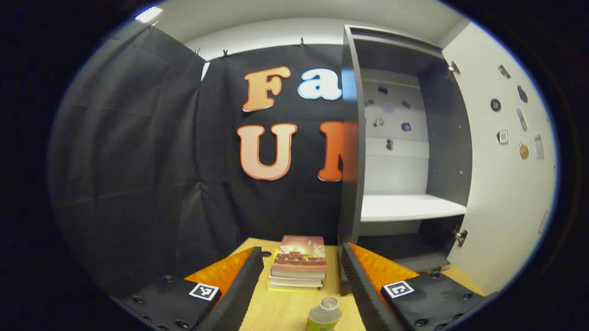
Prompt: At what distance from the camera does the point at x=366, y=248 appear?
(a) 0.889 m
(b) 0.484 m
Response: (b)

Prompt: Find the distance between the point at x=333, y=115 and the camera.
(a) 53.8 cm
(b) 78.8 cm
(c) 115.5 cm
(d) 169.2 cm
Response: (b)

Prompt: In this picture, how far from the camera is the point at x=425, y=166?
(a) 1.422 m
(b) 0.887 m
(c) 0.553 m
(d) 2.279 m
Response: (c)

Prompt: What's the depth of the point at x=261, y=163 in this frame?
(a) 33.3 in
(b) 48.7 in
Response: (a)

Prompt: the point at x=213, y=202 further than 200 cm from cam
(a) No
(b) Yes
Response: (a)

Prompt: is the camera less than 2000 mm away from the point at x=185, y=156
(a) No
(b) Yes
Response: (b)

